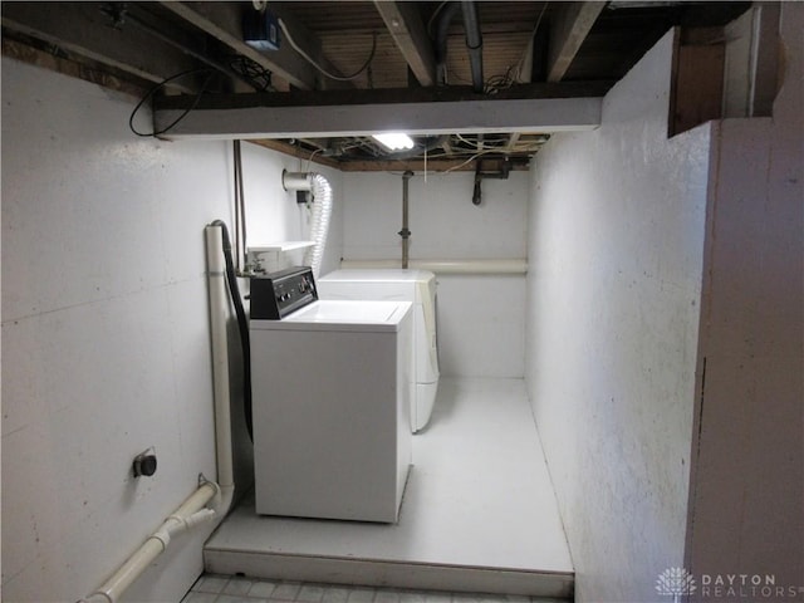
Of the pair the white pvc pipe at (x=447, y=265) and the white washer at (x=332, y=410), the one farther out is the white pvc pipe.
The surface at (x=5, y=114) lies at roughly 186 cm from the camera.
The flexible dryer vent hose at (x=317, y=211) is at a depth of 379 cm.
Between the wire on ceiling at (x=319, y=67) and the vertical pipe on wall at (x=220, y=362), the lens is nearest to the wire on ceiling.
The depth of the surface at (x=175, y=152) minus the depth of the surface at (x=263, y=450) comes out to -45 cm.
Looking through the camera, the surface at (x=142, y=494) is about 241 cm away.
